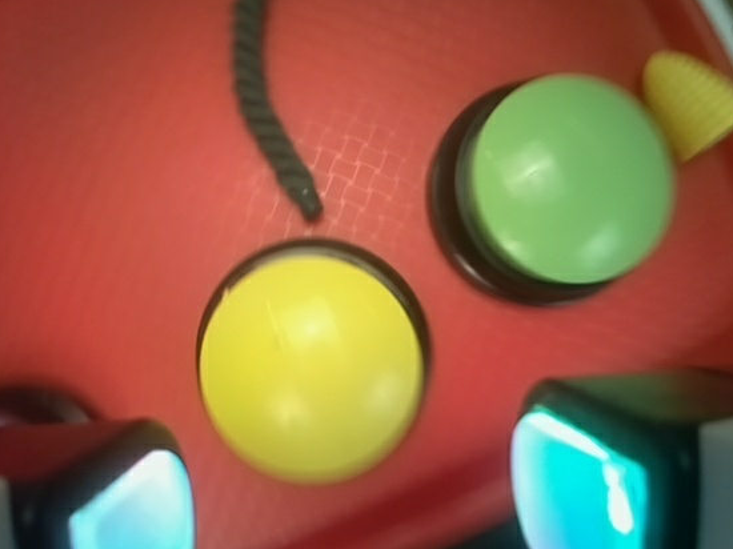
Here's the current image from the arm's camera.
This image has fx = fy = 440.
What is the true 3D distance from the yellow button near (312, 363) to the red tray near (113, 184)?
[A] 23.8 centimeters [B] 5.3 centimeters [C] 11.3 centimeters [D] 50.6 centimeters
[C] 11.3 centimeters
Range to the red tray near (113, 184)?
[A] 17.2 centimeters [B] 28.2 centimeters
[A] 17.2 centimeters
Any idea how wide the yellow button near (312, 363) is?
[A] 9.9 centimeters [B] 4.9 centimeters [C] 7.0 centimeters [D] 3.5 centimeters
[C] 7.0 centimeters
